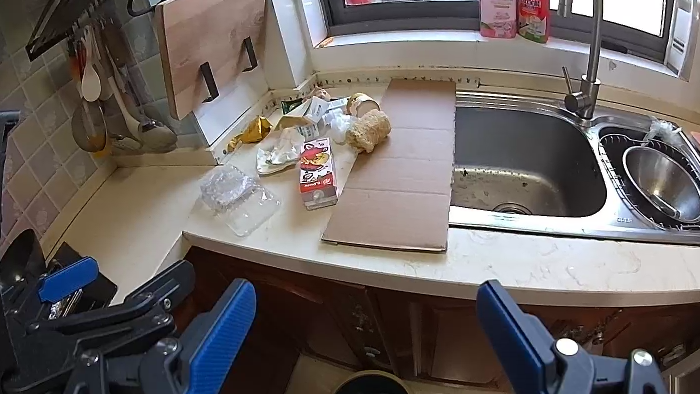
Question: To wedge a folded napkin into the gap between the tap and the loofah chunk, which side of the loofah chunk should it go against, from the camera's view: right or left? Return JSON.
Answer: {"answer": "right"}

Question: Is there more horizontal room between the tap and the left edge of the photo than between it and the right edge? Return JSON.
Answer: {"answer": "yes"}

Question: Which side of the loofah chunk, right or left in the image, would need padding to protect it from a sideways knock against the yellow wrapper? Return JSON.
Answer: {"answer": "left"}

